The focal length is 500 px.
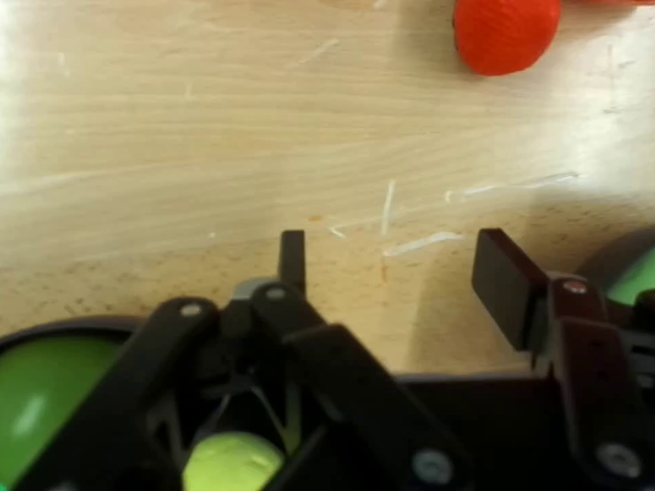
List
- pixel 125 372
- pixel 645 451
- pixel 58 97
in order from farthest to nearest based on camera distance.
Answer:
1. pixel 58 97
2. pixel 125 372
3. pixel 645 451

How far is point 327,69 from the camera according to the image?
0.25 metres

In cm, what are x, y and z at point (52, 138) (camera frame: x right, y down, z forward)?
(-13.8, -5.4, 25.0)

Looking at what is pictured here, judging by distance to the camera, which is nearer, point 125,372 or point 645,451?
point 645,451

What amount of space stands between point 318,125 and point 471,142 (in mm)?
79

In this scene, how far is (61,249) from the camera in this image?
255 millimetres

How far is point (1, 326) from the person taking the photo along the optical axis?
0.26 m

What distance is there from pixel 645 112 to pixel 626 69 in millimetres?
24

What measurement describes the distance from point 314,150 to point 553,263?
0.462 feet

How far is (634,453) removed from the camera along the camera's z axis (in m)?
0.07

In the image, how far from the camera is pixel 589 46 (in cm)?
25.9

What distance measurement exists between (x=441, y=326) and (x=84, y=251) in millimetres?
190

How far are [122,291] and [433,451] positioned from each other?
0.23 meters

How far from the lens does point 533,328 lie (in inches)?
4.85

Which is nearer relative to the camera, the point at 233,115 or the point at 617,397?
the point at 617,397

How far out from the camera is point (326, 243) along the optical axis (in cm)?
26.1

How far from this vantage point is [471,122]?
0.851 feet

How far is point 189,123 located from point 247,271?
0.265ft

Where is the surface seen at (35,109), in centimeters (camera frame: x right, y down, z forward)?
(-14.6, -6.8, 24.8)

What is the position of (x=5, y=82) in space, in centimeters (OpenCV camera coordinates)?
(-15.9, -8.1, 24.6)

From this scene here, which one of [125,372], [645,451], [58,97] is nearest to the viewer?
[645,451]

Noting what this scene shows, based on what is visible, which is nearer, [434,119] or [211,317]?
[211,317]

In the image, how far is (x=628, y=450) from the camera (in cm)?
6.9
